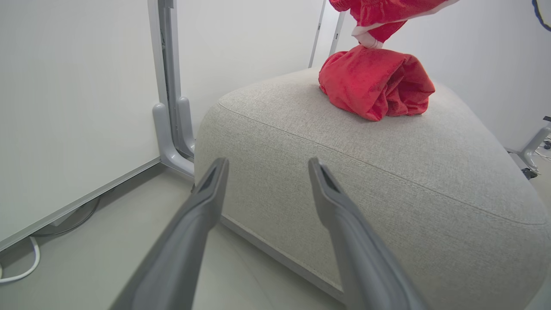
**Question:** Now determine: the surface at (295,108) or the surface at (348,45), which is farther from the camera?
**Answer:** The surface at (348,45) is further.

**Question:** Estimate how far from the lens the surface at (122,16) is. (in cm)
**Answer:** Somewhere near 41.1 cm.

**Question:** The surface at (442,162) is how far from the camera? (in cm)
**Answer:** Close to 26.4 cm.

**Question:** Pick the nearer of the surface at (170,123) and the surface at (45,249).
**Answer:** The surface at (45,249) is closer to the camera.

